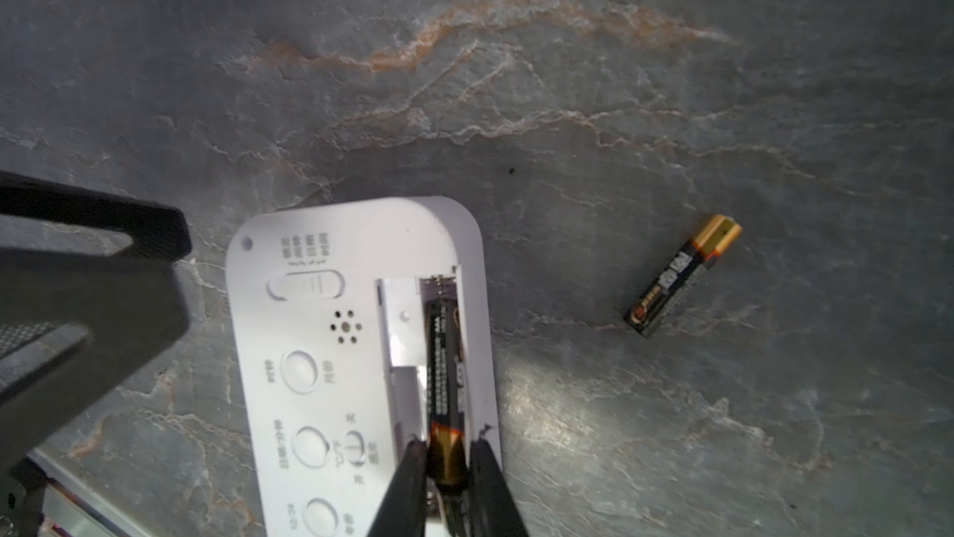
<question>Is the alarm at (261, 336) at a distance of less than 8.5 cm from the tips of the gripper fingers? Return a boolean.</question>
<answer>True</answer>
